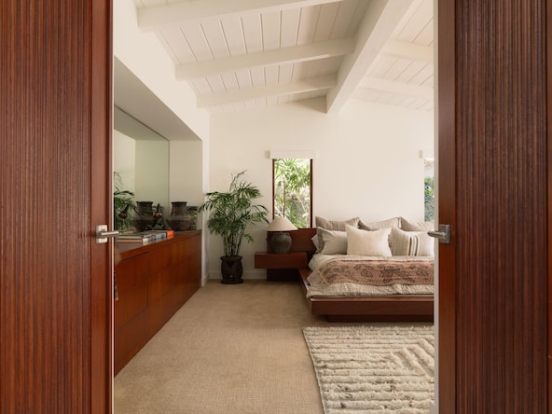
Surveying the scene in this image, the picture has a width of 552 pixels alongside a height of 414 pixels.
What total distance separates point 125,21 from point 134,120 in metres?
1.52

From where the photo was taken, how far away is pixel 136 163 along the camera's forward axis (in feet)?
12.6

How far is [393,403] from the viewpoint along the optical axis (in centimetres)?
189

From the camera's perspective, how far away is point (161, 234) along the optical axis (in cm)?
343

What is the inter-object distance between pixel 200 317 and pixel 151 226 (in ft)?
4.04

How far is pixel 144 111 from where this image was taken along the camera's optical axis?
3459 mm

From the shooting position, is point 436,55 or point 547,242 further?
point 436,55

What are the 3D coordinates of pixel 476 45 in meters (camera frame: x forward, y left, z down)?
(1.01, -0.58, -0.46)

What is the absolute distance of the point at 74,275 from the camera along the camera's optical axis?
3.40ft

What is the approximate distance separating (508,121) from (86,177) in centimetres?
121

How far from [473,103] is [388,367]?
188 centimetres

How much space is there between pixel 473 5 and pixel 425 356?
7.42 ft

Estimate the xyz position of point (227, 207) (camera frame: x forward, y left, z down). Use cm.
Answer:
(512, 71, 1)

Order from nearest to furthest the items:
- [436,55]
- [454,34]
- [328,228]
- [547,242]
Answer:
[547,242], [454,34], [436,55], [328,228]

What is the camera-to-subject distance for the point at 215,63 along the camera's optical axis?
11.6 feet

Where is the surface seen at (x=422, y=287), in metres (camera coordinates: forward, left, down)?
(3.29, -1.37, 0.75)

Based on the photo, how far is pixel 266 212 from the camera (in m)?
5.42

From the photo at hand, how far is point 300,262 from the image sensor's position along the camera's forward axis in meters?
4.96

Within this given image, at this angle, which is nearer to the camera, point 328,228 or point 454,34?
point 454,34

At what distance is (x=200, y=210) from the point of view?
4.87 metres

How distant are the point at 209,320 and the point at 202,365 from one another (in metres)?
1.00

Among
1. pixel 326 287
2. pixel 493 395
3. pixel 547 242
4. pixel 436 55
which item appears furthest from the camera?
pixel 326 287

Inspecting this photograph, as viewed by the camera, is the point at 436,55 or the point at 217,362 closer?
the point at 436,55
